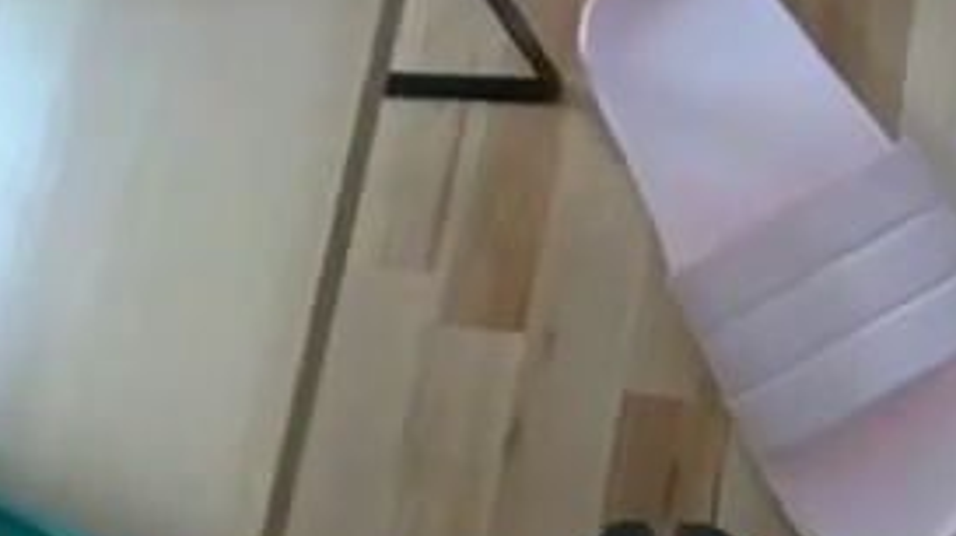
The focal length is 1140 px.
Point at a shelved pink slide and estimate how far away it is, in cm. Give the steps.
Pixel: (856, 327)
Edge pixels: (685, 310), (938, 183)
Span in the image = sqrt((938 - 685)**2 + (310 - 183)**2) = 283 px
Actual span ~ 9.1 cm
Distance from the camera = focal length * actual span / span in the image = 1140 * 9.1 / 283 = 36.7 cm
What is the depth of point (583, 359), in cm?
44.2
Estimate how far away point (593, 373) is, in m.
0.439
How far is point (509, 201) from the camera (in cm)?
46.3
